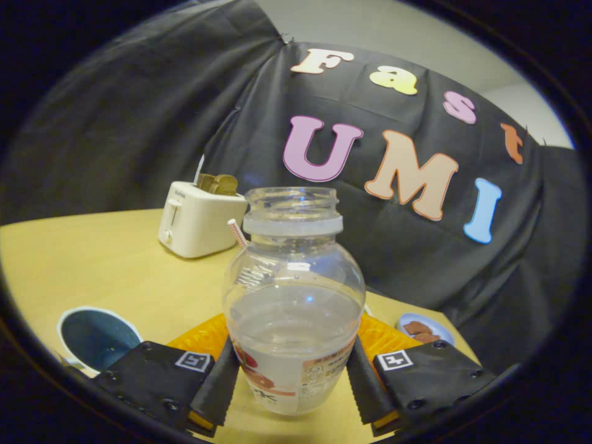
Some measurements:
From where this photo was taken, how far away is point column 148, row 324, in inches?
6.8 in

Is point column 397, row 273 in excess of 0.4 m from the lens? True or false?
true

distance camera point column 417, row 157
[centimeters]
64.2 cm

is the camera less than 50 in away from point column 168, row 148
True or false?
true

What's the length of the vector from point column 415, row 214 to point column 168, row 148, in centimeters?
101.8 cm

